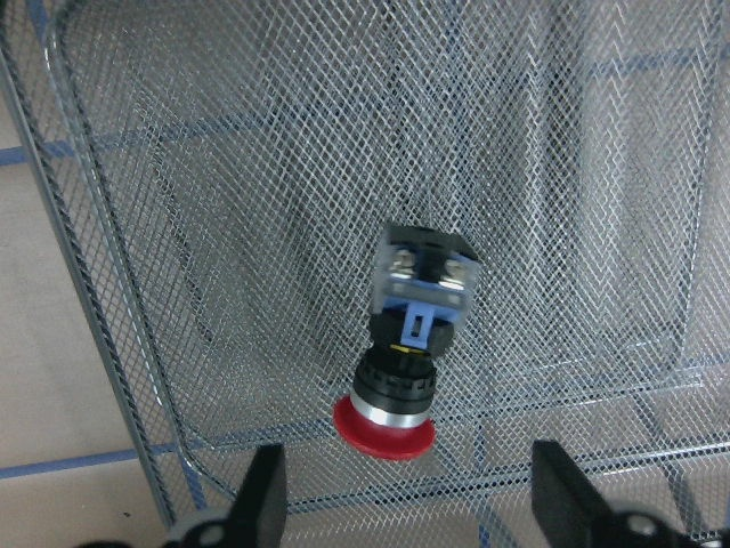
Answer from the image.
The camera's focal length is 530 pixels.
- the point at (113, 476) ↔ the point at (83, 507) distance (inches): 1.7
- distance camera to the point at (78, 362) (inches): 15.3
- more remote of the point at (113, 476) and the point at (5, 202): point at (113, 476)
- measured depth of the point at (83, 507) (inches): 17.3
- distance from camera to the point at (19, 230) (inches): 13.7
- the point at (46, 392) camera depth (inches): 15.6
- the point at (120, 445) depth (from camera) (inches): 16.5
